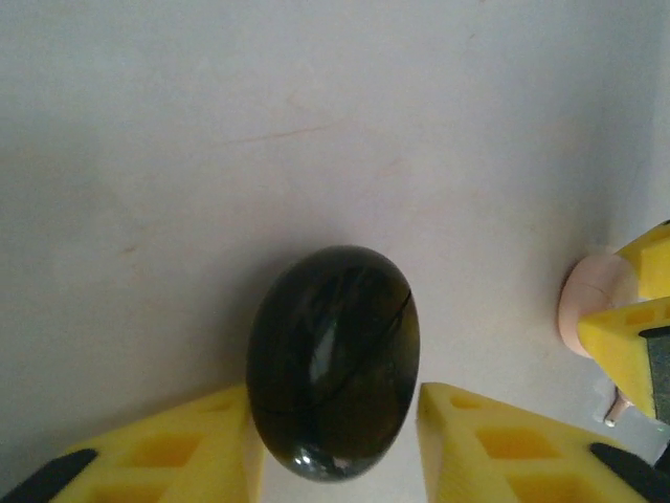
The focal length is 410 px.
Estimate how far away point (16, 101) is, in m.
0.062
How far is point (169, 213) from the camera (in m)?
0.078
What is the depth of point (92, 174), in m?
0.070
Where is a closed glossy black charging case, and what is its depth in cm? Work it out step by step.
Location: (333, 356)
Edges: (332, 247), (332, 481)
Apparent size = 481 - 247 = 234 px
True size ≈ 4.5 cm
Distance = focal length · true size / apparent size = 410 · 4.5 / 234 = 7.9 cm
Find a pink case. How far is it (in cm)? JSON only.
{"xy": [588, 304], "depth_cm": 17.9}
